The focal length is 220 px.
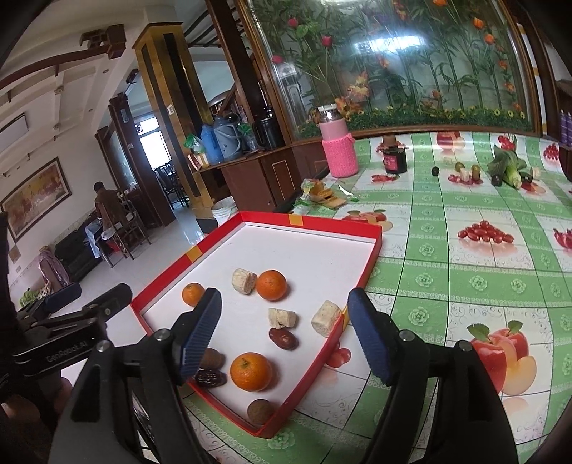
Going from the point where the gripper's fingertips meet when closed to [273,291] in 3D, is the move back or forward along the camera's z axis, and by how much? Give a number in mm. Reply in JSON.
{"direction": "forward", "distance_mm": 91}

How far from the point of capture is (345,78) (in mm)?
1054

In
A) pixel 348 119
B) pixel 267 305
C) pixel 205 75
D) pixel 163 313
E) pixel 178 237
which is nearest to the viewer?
pixel 267 305

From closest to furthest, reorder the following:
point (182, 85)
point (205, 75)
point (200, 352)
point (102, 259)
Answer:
point (200, 352)
point (182, 85)
point (102, 259)
point (205, 75)

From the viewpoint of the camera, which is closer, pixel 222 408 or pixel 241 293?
pixel 222 408

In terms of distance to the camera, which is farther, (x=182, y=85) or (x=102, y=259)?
(x=102, y=259)

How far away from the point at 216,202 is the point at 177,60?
1.63 meters

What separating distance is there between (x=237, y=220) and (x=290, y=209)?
0.382 feet

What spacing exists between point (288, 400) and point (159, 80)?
243.6 cm

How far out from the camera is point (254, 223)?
0.40 m

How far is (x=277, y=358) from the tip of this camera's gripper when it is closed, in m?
0.09

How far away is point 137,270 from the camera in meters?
2.21

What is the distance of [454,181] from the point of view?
0.34m

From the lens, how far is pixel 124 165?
3360 mm

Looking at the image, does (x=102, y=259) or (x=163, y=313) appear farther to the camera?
(x=102, y=259)

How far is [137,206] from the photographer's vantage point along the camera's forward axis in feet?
10.60

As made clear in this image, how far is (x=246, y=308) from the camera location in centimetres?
23.5

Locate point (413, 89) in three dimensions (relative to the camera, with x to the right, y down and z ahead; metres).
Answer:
(0.757, -0.852, 0.908)

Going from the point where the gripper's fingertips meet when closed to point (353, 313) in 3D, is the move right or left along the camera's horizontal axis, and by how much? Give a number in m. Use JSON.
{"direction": "right", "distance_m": 0.034}

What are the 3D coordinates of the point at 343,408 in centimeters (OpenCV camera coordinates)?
(4.5, 13.0, 12.2)

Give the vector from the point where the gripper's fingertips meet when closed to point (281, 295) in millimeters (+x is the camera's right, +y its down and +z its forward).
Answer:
(-3, 27, 96)

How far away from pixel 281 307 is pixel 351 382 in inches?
4.34

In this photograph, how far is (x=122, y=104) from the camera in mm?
2363

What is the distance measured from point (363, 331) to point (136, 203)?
4123 mm

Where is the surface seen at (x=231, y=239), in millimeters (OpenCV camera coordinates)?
(-92, 8, 380)

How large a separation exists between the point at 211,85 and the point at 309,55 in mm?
3611

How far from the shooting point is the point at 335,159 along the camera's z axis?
0.50 m
